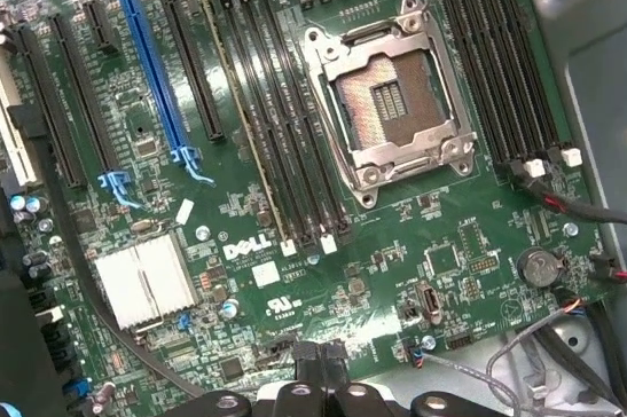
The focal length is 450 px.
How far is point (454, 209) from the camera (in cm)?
25.2
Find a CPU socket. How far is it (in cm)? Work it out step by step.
Position in the image: (383, 81)
Edges: (365, 26), (413, 174)
Size in pixels = sqrt((413 - 365)**2 + (174 - 26)**2) = 156 px
True size ~ 8.4 cm
Distance from the camera = focal length * true size / size in pixels = 450 * 8.4 / 156 = 24.2 cm
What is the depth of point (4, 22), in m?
0.246
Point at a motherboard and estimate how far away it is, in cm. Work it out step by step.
Position in the image: (295, 127)
Edges: (10, 206), (553, 84)
Size in pixels = sqrt((553 - 10)**2 + (206 - 84)**2) = 557 px
True size ~ 30.8 cm
Distance from the camera = focal length * true size / size in pixels = 450 * 30.8 / 557 = 24.9 cm
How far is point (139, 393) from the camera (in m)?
0.259
